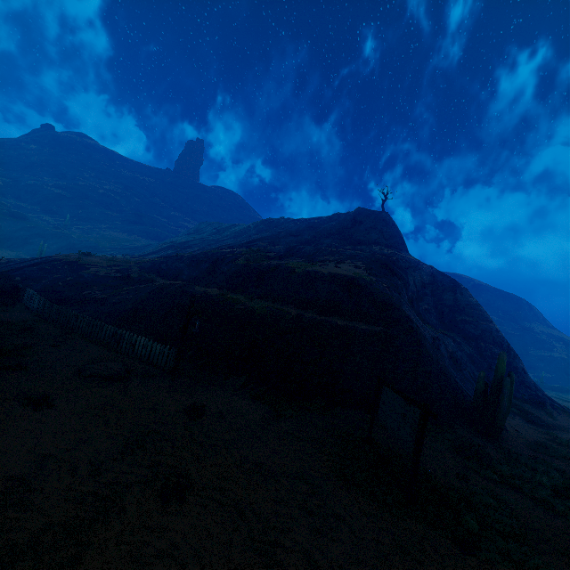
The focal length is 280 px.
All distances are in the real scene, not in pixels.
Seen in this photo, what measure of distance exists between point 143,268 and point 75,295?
25.2 ft

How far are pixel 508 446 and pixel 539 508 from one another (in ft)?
19.0

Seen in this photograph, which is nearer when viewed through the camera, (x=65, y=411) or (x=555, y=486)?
(x=65, y=411)

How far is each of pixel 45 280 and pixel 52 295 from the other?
7.83ft

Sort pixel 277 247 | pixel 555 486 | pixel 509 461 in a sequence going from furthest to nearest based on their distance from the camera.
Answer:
pixel 277 247
pixel 509 461
pixel 555 486

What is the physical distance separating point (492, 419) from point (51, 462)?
1679cm

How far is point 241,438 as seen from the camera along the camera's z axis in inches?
308

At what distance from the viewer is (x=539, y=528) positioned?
6.90 metres

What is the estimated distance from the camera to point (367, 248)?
32.4m

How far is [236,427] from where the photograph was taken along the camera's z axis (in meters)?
8.45

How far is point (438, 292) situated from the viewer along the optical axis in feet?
103

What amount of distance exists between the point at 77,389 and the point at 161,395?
234 cm

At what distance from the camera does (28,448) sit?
5414 millimetres

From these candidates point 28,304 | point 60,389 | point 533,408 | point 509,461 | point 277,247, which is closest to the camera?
point 60,389

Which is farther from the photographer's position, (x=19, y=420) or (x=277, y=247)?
(x=277, y=247)

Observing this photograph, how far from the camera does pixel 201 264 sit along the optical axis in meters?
28.7

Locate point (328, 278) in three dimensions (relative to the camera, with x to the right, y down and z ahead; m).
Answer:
(2.85, -0.44, 18.80)

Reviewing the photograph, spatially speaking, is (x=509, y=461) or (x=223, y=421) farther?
(x=509, y=461)

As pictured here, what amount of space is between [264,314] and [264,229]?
39749 mm

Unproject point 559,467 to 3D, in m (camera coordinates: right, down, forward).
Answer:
(11.18, 7.41, 11.59)

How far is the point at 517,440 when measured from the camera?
14242 millimetres

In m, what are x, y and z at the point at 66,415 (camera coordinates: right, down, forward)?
(-5.27, 3.15, 6.87)

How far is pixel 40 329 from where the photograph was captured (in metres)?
13.9
